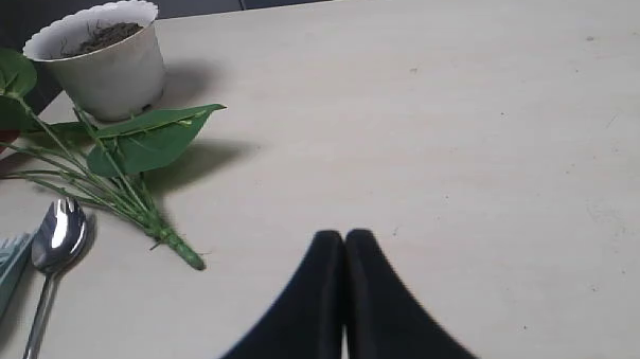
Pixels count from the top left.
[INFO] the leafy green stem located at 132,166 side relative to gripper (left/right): Left
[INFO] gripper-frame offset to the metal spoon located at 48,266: 20.0 cm to the left; 14.2 cm down; 20.5 cm forward
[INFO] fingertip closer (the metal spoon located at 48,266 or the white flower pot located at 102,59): The metal spoon
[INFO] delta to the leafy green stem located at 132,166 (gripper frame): 15.8 cm to the left; 9.5 cm down; 26.6 cm forward
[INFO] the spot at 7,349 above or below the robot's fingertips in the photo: Below
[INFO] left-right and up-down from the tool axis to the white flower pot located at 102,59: 21.2 cm to the left; 3.3 cm down
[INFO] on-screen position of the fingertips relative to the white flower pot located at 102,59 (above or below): Below
